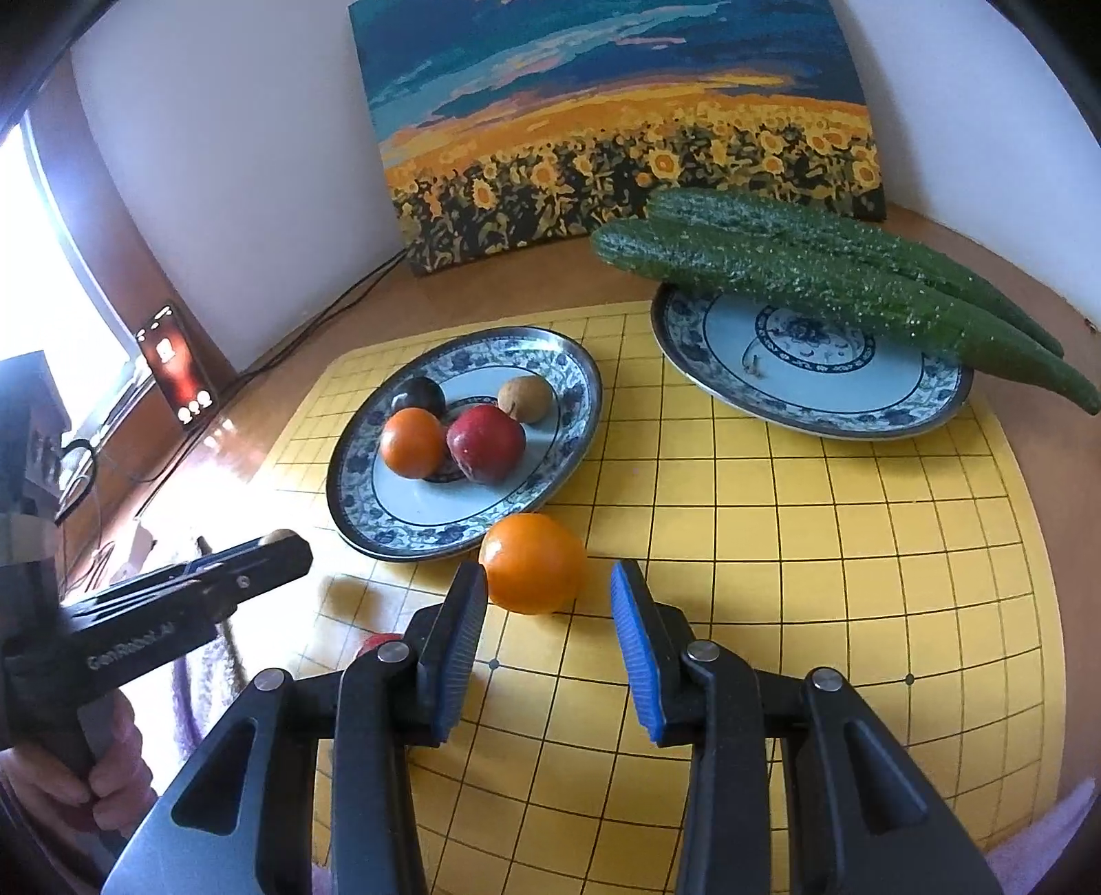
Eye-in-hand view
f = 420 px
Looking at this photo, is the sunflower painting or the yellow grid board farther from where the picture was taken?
The sunflower painting.

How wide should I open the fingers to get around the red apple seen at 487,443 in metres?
0.030 m.

